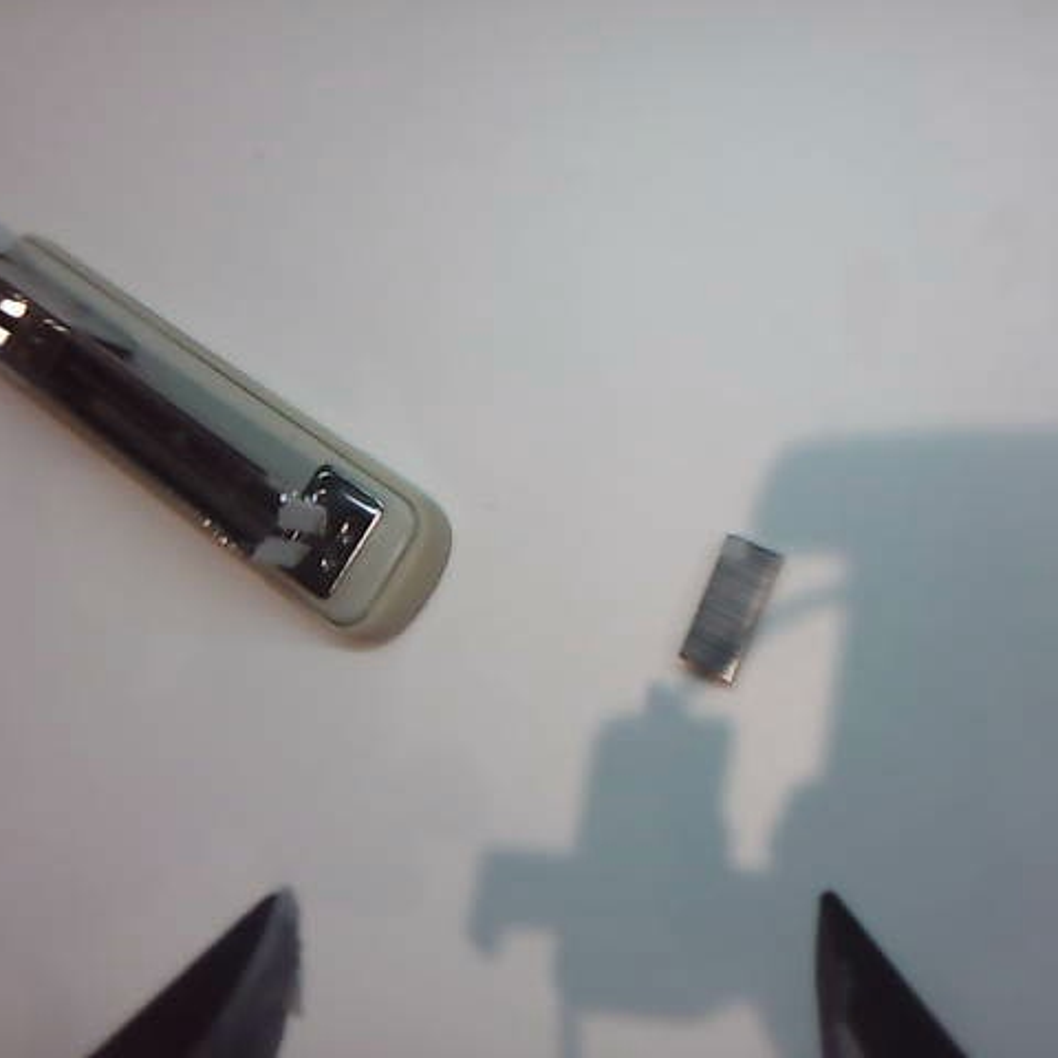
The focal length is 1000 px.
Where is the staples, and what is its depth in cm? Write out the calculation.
Pixel: (728, 611)
Endpoints: (701, 679), (757, 545)
Span in the image = √((757 − 701)² + (679 − 545)²) = 145 px
Actual span ≈ 3.2 cm
Distance = focal length × actual span / span in the image = 1000 × 3.2 / 145 = 22.1 cm
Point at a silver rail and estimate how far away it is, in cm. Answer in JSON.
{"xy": [153, 430], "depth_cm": 22.8}
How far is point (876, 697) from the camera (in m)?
0.207
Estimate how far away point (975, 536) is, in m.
0.206
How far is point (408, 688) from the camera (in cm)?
23.6
